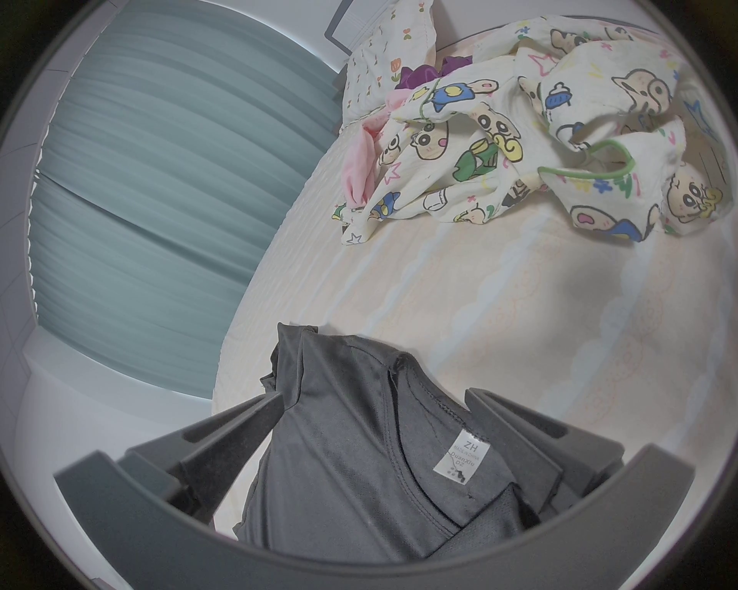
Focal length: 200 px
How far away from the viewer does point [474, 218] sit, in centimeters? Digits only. 14.7
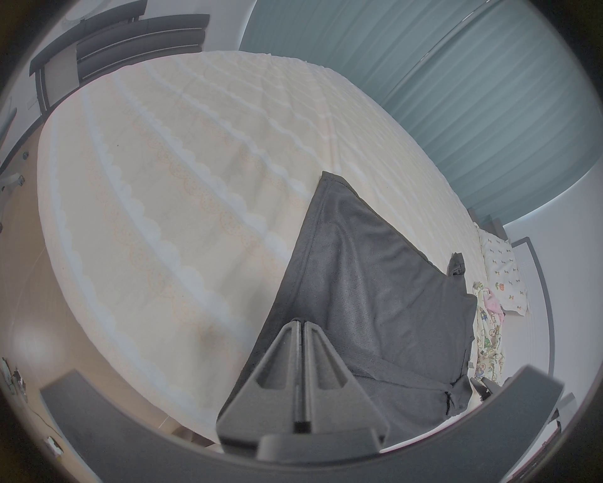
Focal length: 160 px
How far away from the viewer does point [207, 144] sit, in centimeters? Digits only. 16.3
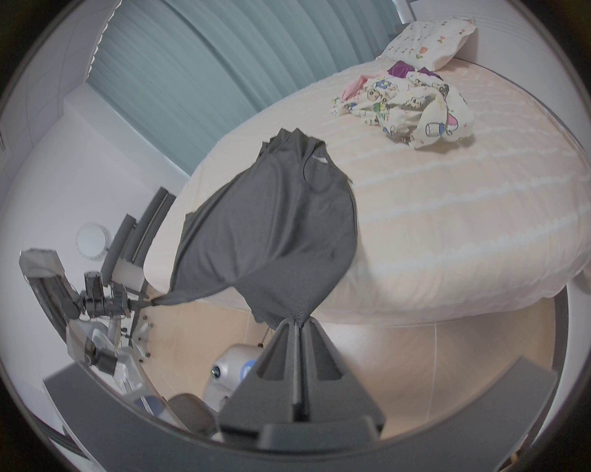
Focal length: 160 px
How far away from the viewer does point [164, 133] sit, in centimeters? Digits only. 159.0
